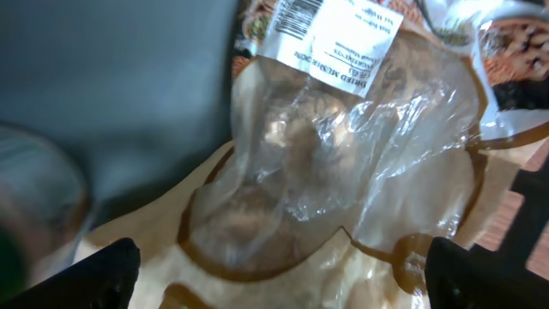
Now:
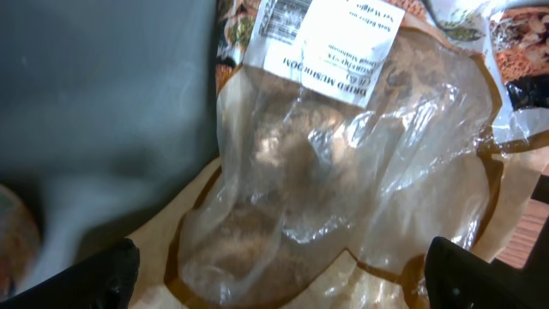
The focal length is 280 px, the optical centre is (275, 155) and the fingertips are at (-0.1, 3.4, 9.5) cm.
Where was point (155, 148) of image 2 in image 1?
[176, 128]
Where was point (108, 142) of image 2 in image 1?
[135, 119]
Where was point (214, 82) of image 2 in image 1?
[231, 71]
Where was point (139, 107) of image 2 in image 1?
[163, 90]
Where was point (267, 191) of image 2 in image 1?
[272, 170]
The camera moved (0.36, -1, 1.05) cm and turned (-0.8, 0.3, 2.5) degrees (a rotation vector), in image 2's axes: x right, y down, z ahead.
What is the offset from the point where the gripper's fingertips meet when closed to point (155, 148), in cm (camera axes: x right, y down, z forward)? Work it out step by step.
Same point in image 1: (176, 128)
Lens distortion: small
Corrected for the turn = (176, 128) rotated by (0.8, -0.3, -2.5) degrees = (173, 128)
Shift in y = 128 − 148 = -20 px
Pixels from centre = 128 − 155 = -27 px
Depth = (focal length × move down − pixels from centre × move ahead) / shift = (280 × (-1) − (-27) × 1.05) / (-20) = (-280 − (-28.35)) / (-20) = -251.65 / (-20) = 12.6 cm
Right of the camera = (x − centre x) × depth / focal length = (155 − 275) × 12.6 / 280 = -5.4 cm
Down from the camera = (y − centre y) × depth / focal length = (148 − 155) × 12.6 / 280 = -0.3 cm
From the fingertips = (right, down, depth) − fingertips = (-5.4, -0.3, 12.6) − (-0.1, 3.4, 9.5) = (-5.3, -3.7, 3.1) cm
Would the fingertips close on that exact spot? no
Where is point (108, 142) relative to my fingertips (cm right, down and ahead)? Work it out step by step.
Same point in image 1: (135, 119)
Lens distortion: small
Corrected for the turn = (135, 119) rotated by (0.8, -0.3, -2.5) degrees = (131, 121)
Shift in x = 131 − 108 = 23 px
Pixels from centre = 131 − 275 = -144 px
Depth = (focal length × move right − pixels from centre × move ahead) / shift = (280 × 0.36 − (-144) × 1.05) / 23 = (100.8 − (-151.2)) / 23 = 252 / 23 = 11.0 cm
Right of the camera = (x − centre x) × depth / focal length = (108 − 275) × 11.0 / 280 = -6.6 cm
Down from the camera = (y − centre y) × depth / focal length = (142 − 155) × 11.0 / 280 = -0.5 cm
From the fingertips = (right, down, depth) − fingertips = (-6.6, -0.5, 11.0) − (-0.1, 3.4, 9.5) = (-6.5, -3.9, 1.5) cm
Would the fingertips close on that exact spot? no
